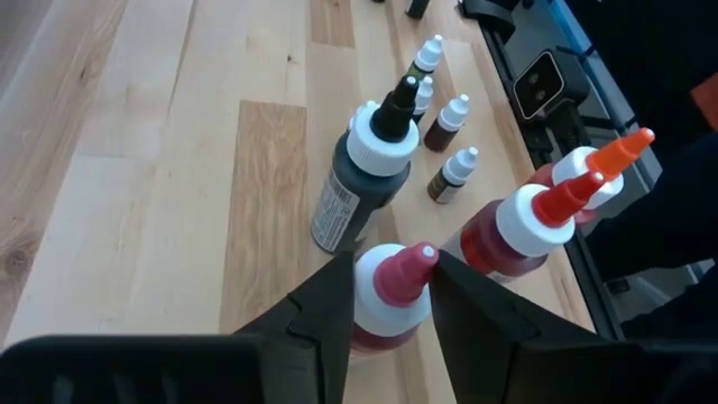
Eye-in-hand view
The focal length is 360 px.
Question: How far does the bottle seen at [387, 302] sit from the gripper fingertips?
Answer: 0.010 m

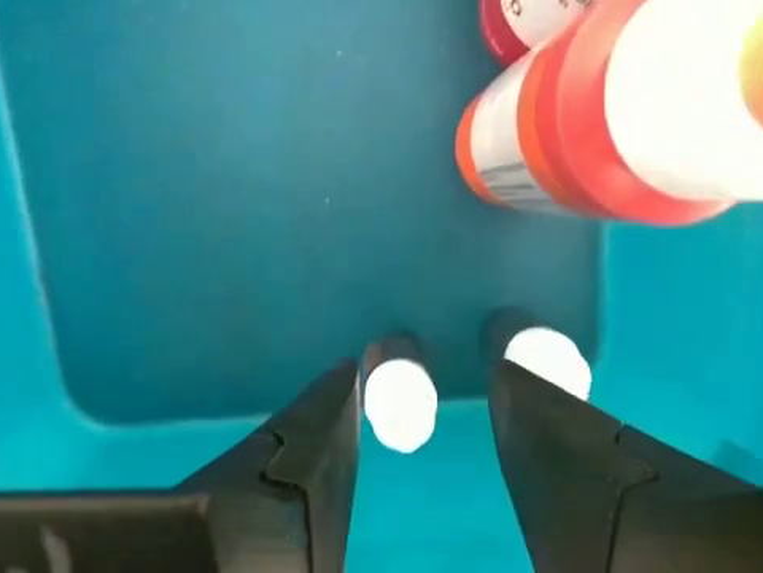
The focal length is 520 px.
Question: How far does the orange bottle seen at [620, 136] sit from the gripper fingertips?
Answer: 0.062 m

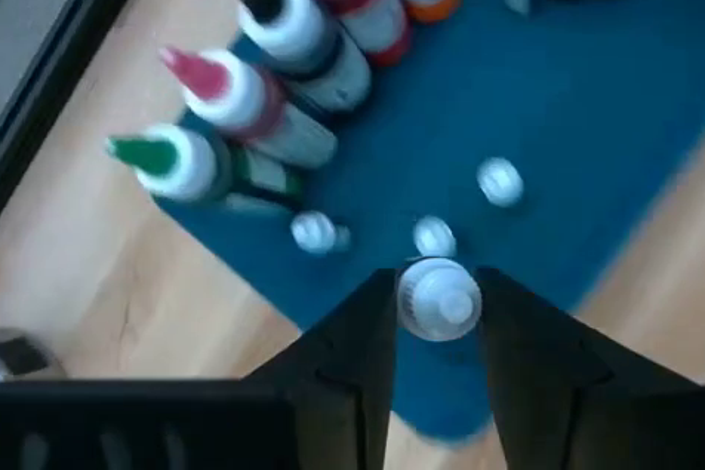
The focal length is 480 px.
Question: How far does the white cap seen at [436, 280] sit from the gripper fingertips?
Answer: 0.012 m

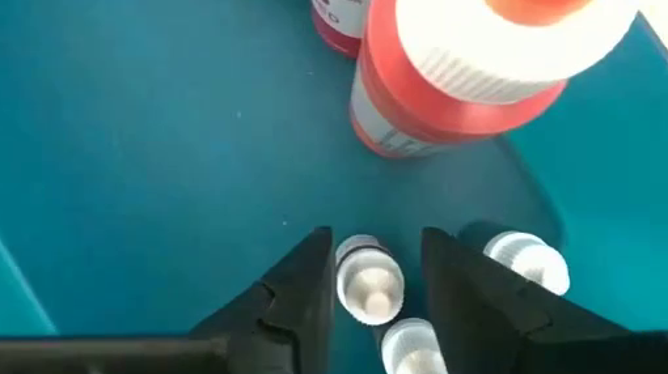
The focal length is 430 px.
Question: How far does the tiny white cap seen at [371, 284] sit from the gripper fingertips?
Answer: 0.011 m

